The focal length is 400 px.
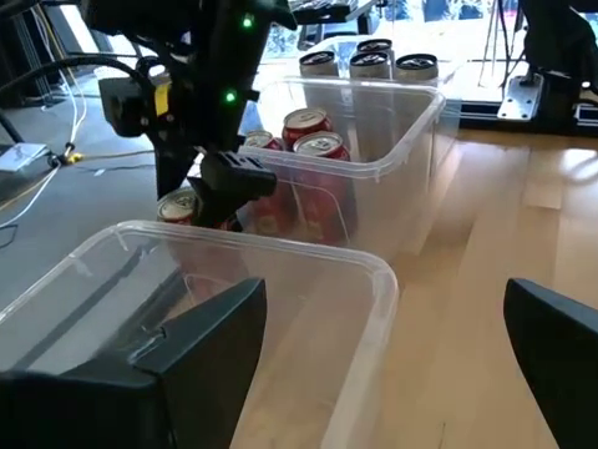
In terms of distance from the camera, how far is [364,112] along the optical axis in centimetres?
52.1

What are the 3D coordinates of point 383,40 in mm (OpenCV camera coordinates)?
(124, -268, 580)

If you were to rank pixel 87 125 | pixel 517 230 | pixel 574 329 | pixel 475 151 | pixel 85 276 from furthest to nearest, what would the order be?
pixel 87 125
pixel 475 151
pixel 517 230
pixel 85 276
pixel 574 329

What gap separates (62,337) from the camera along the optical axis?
344 mm

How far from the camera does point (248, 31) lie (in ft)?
1.03

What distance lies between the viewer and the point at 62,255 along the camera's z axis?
208.2 centimetres

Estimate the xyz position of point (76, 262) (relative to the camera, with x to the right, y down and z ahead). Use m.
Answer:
(-0.170, 0.029, 0.327)

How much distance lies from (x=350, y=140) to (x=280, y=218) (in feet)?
0.54

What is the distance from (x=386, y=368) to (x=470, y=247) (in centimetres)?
18.0

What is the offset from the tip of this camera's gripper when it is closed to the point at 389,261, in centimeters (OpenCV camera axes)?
(8.3, 2.2, 34.6)

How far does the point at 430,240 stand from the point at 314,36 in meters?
2.52

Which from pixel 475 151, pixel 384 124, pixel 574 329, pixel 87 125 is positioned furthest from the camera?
pixel 87 125

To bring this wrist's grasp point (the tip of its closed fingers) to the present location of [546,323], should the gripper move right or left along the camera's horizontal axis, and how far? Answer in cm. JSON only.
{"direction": "right", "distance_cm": 3.2}

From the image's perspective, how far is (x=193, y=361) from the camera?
0.226 feet

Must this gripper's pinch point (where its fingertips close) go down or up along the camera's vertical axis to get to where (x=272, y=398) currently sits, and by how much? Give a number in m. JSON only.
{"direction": "down", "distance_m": 0.133}

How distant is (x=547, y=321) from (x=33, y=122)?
4363mm

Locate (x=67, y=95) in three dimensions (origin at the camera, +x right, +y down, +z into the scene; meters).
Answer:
(-2.177, -1.224, 4.052)

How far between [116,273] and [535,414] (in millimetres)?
369

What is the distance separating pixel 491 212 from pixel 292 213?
25.0 cm

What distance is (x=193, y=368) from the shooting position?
69 millimetres

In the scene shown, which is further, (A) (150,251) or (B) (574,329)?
(A) (150,251)

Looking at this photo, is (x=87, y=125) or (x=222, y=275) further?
(x=87, y=125)

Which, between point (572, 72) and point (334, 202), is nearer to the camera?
point (334, 202)

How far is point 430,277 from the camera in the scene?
16.68 inches

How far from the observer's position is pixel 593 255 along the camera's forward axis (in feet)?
1.30

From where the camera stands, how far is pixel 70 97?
4046mm

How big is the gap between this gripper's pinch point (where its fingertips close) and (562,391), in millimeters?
47
